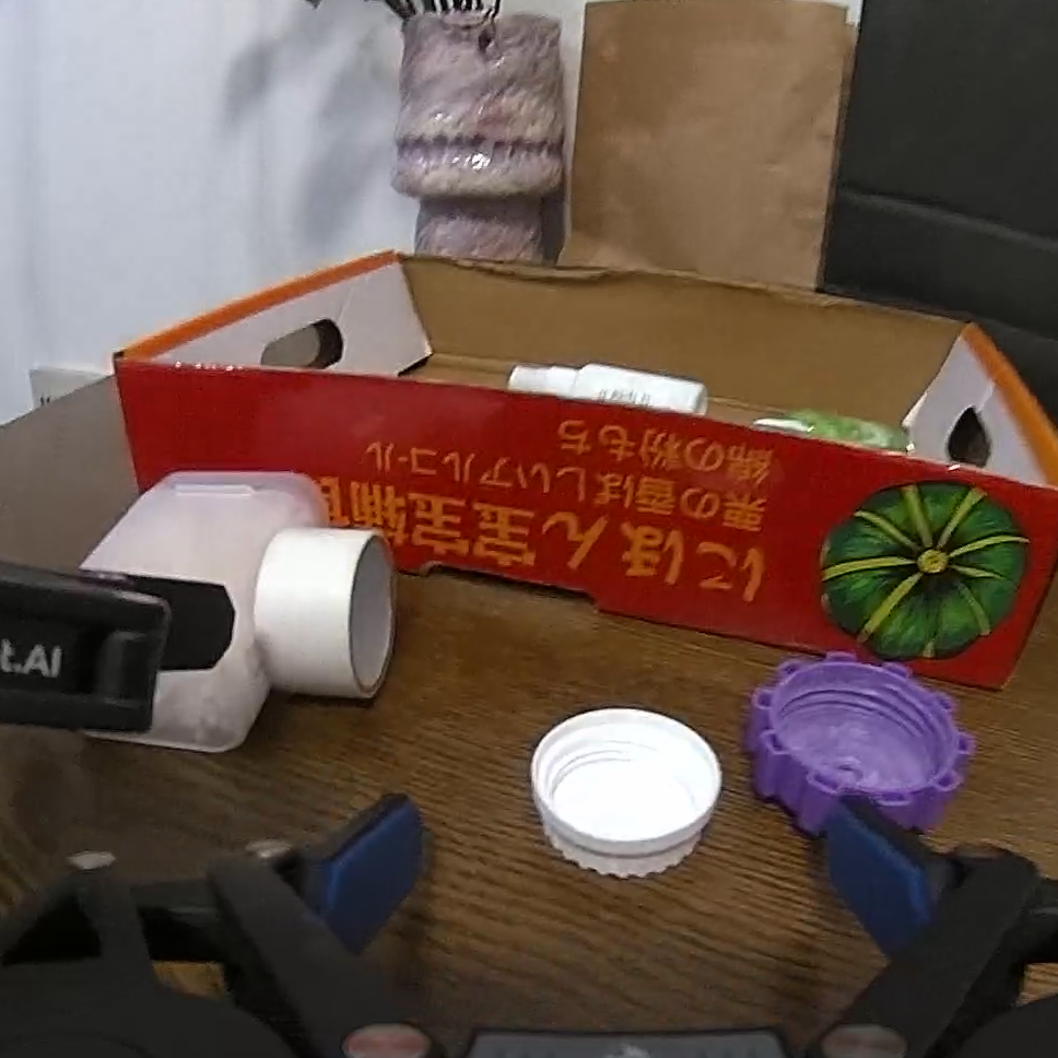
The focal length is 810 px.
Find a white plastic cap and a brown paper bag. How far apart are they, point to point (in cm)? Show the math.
White plastic cap: pixel (629, 786), depth ≈ 16.9 cm
Brown paper bag: pixel (708, 101), depth ≈ 49.1 cm
Gap in the image plane ≈ 40.5 cm
Depth gap = 49.1 − 16.9 = 32.2 cm
Distance = √(gap in the image plane² + depth gap²) = √(40.5² + 32.2²) = 51.7 cm
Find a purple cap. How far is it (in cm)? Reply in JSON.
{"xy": [835, 727], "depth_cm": 19.2}
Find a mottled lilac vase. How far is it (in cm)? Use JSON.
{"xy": [483, 85], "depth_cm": 48.6}
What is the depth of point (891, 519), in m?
0.21
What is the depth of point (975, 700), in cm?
23.5
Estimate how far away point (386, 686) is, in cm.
21.9
